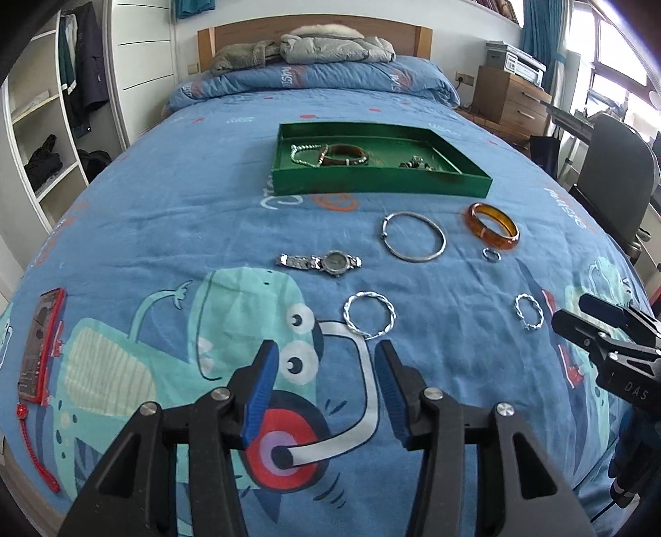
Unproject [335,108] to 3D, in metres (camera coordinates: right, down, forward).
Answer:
(0.025, -0.502, 0.630)

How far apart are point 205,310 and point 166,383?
0.068 m

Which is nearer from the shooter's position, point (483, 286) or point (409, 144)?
point (483, 286)

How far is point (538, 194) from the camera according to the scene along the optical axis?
0.359 metres

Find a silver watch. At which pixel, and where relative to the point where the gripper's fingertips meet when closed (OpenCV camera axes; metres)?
(320, 261), offset (-0.005, -0.049, 0.089)

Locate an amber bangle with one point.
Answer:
(493, 226)

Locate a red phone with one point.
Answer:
(41, 345)

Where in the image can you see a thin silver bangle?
(414, 236)

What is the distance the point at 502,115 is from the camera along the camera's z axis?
3.750ft

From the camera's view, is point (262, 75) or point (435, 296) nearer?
point (435, 296)

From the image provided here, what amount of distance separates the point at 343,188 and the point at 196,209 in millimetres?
178

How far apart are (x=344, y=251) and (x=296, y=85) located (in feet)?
3.822

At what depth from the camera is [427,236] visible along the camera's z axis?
24.4cm

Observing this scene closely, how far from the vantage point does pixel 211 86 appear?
89.0 cm

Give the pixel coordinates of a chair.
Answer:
(616, 174)

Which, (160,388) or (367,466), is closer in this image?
(367,466)

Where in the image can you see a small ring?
(492, 255)

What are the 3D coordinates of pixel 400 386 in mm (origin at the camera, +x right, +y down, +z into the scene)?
(26, 38, 81)

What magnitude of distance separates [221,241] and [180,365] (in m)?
0.127

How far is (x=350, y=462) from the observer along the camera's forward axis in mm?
125

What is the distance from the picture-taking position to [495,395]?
143mm

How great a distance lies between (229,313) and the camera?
0.187 meters

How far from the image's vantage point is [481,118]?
120.2cm
